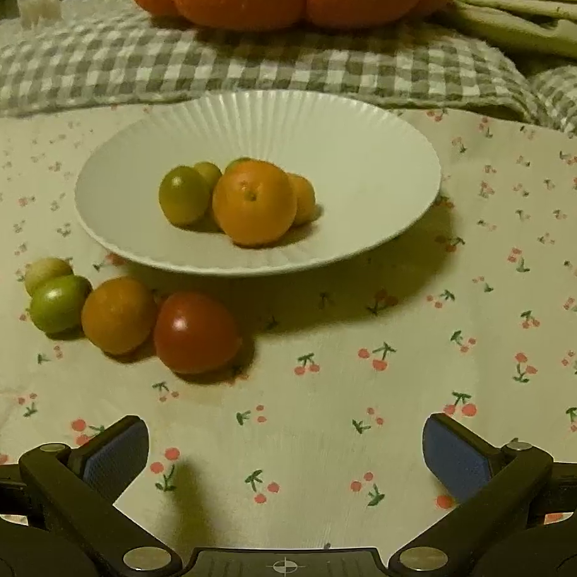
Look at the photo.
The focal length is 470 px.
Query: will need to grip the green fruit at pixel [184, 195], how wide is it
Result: 0.029 metres
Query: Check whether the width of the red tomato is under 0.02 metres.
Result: no
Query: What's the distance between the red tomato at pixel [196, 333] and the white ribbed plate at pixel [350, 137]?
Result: 0.185 metres
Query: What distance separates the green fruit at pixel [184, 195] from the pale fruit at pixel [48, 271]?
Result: 0.083 metres
